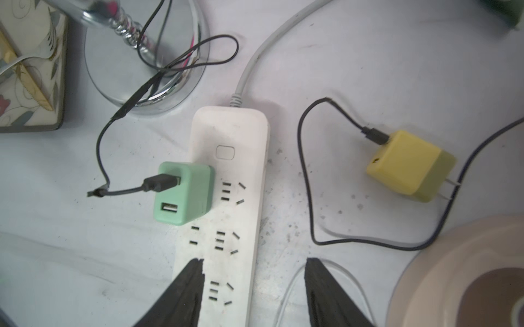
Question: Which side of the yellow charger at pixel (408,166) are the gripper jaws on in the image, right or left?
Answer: left

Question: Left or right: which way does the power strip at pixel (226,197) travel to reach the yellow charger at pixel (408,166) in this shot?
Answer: right

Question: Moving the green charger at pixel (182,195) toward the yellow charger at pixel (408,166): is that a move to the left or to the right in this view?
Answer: right

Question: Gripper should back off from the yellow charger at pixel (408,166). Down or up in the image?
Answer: down

